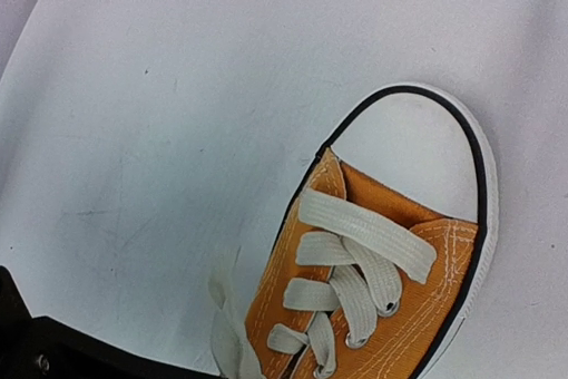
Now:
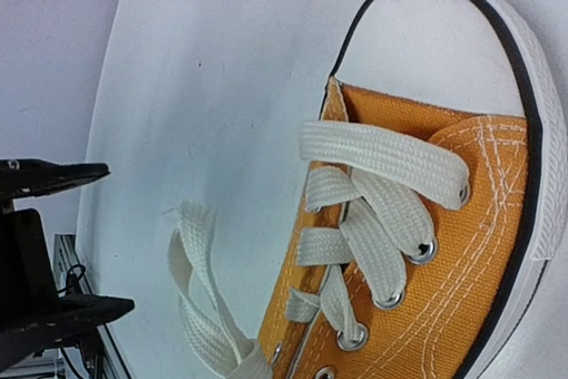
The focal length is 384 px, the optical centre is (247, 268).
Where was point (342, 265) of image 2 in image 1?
[327, 312]
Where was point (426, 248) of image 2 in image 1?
[391, 305]
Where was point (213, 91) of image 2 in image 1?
[159, 105]
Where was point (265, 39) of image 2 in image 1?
[230, 70]
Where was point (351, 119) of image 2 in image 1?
[348, 196]
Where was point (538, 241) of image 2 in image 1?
[466, 306]
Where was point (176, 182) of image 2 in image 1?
[100, 186]
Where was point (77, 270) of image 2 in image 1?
out of view
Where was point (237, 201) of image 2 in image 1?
[175, 220]
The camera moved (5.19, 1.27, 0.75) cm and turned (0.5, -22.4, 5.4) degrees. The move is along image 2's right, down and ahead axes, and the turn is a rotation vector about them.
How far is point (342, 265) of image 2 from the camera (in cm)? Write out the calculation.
Match in image 1: (327, 312)
Lens distortion: small
With the camera's turn undone = (327, 312) rotated by (-0.5, 22.4, -5.4) degrees = (513, 307)
Parallax in x = 513 - 342 = 171 px
Pixels from centre = 513 - 247 = 266 px
Depth = (focal length · move right - pixels from centre · move ahead) / parallax = (384 · 5.19 - 266 · 0.75) / 171 = (1992.96 - 199.5) / 171 = 1793.46 / 171 = 10.5 cm
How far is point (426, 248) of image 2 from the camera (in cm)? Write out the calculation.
Match in image 1: (391, 305)
Lens distortion: too large to triangulate
Estimated depth ≈ 9.4 cm
